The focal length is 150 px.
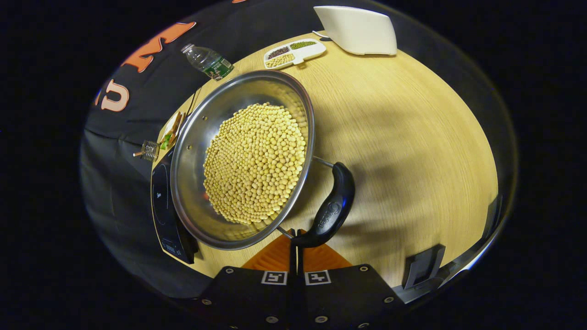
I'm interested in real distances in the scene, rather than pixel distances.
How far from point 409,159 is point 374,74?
0.176 meters

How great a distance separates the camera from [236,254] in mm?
200

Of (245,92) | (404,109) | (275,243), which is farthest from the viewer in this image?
(245,92)

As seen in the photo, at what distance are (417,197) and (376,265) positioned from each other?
104mm

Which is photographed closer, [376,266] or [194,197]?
[376,266]

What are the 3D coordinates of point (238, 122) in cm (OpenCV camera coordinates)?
(-9.4, -8.8, 22.3)

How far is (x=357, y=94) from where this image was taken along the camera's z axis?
0.181m

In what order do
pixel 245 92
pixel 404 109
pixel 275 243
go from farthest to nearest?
pixel 245 92 > pixel 404 109 > pixel 275 243

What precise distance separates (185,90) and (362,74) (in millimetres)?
760

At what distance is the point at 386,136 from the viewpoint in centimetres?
15.4

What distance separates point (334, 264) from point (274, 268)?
0.039 m

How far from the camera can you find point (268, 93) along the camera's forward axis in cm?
19.0

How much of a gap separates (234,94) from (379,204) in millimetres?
282

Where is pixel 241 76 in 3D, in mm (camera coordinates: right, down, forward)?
(-82, -164, 177)

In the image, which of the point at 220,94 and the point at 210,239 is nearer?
the point at 210,239

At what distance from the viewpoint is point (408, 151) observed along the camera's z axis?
0.454 ft

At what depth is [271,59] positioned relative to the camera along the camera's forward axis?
0.269m

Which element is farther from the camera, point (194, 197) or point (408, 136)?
point (194, 197)

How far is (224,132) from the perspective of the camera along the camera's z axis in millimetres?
230

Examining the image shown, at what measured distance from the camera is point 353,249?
0.139 metres

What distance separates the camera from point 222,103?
21.8cm

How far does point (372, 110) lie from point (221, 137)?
0.245 m

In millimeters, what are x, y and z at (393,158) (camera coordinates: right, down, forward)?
(118, -13, 146)
